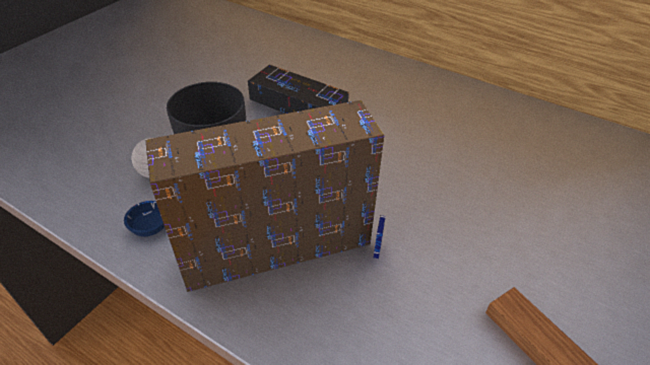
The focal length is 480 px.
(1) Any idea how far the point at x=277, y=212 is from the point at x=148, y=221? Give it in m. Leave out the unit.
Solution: 0.237
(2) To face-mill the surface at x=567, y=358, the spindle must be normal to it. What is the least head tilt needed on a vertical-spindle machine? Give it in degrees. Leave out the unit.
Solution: 0
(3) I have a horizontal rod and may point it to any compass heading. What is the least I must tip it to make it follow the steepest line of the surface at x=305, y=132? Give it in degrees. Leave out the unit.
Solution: 0
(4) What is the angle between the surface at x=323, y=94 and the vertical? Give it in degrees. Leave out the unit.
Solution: 90
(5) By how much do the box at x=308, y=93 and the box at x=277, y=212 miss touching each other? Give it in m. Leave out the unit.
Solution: 0.189
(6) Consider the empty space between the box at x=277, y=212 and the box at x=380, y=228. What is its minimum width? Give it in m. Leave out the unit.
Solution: 0.007
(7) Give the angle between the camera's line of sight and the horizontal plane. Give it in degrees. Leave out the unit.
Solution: 45
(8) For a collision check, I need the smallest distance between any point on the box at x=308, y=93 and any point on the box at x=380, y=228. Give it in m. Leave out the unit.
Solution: 0.254
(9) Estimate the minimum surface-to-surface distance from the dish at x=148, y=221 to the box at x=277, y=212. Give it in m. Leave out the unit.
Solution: 0.043
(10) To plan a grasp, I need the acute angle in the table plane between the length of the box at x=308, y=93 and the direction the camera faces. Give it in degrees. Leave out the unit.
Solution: 59
